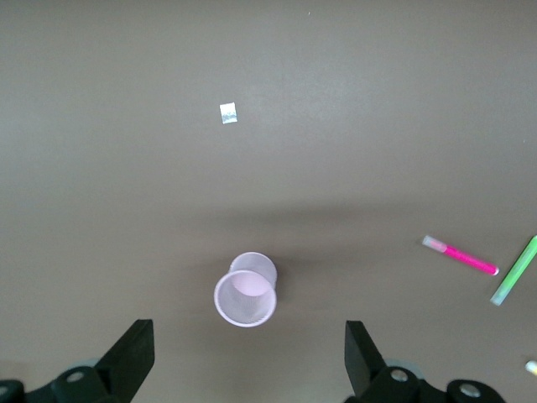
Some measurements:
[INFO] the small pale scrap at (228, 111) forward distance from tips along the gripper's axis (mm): 377
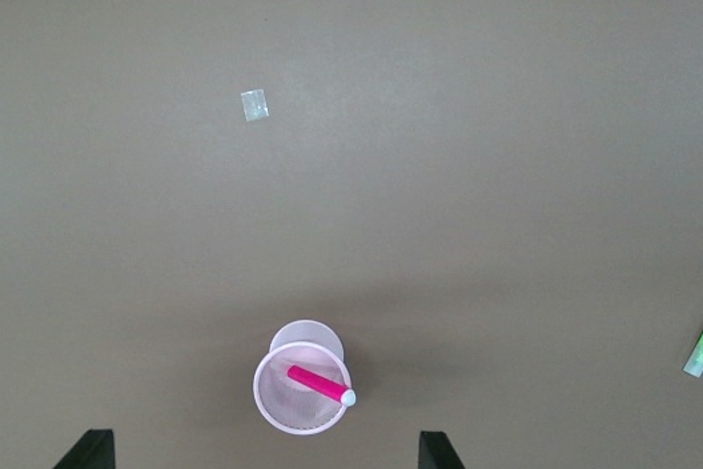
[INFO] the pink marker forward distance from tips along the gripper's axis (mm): 288
